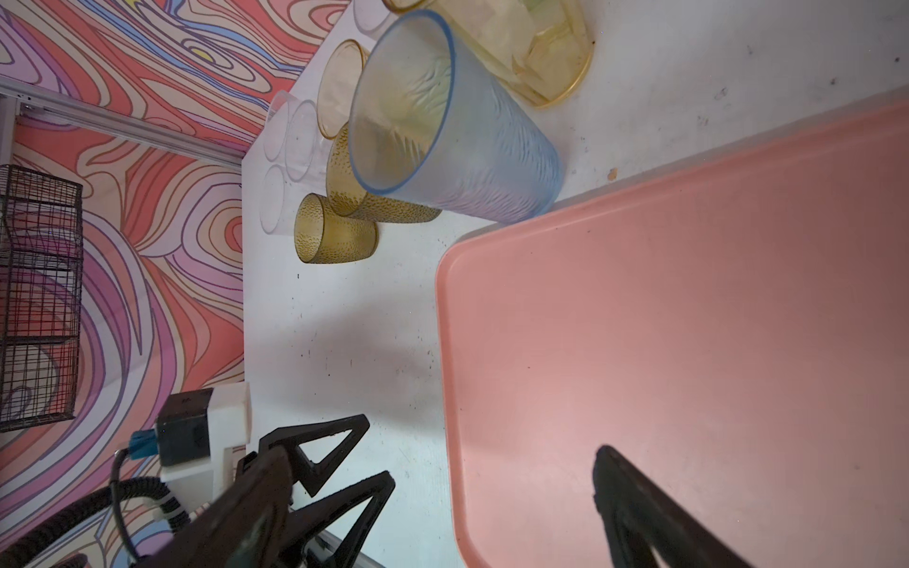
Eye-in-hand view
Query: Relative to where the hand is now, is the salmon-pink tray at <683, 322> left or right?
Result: Right, I think.
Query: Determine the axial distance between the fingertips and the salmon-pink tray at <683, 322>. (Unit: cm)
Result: 9.9 centimeters ahead.
